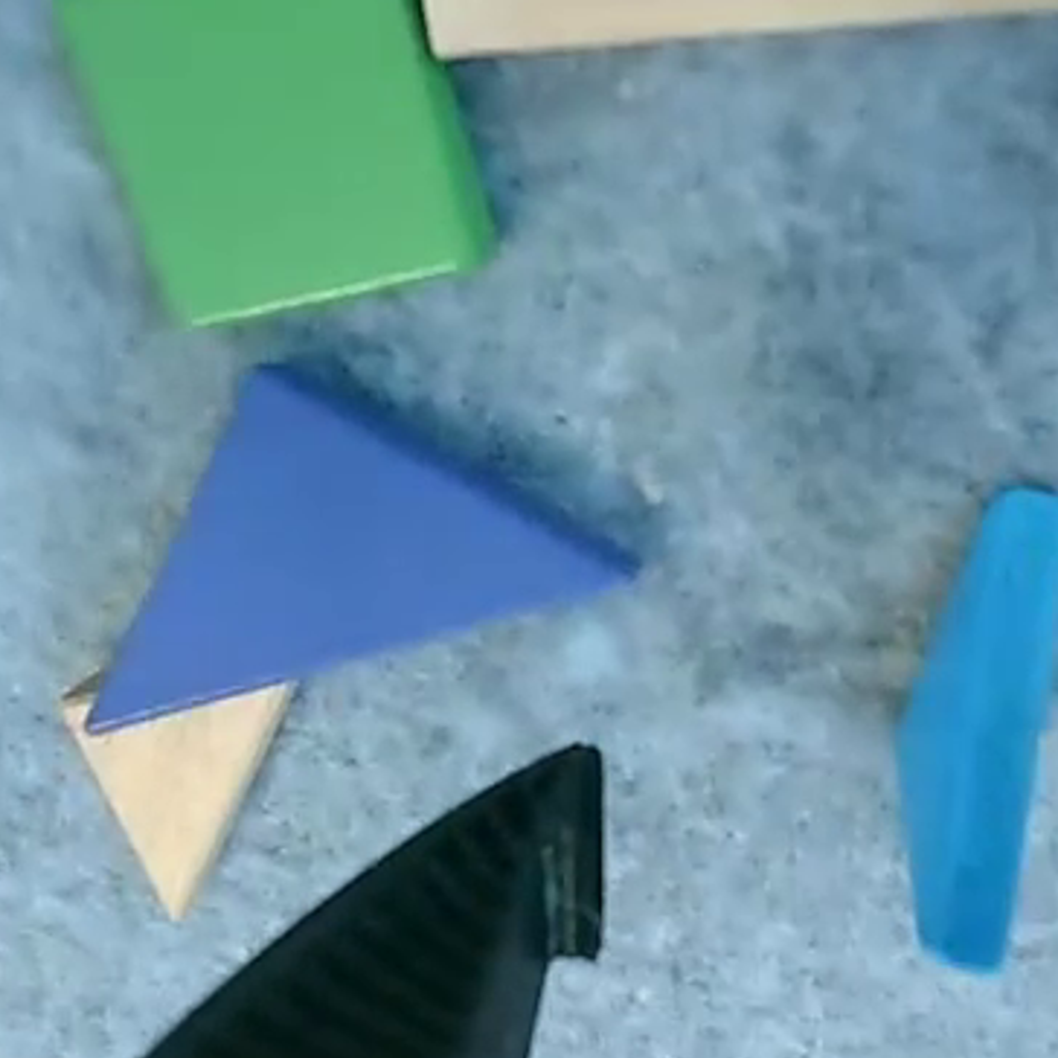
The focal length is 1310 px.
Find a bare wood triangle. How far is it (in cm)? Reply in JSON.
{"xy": [178, 777], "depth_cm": 16.4}
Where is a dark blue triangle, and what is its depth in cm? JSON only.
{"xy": [341, 547], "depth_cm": 14.3}
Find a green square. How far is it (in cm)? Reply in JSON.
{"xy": [271, 106], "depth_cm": 12.7}
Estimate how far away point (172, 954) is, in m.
0.19
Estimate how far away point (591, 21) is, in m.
0.12
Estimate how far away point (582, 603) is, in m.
0.15
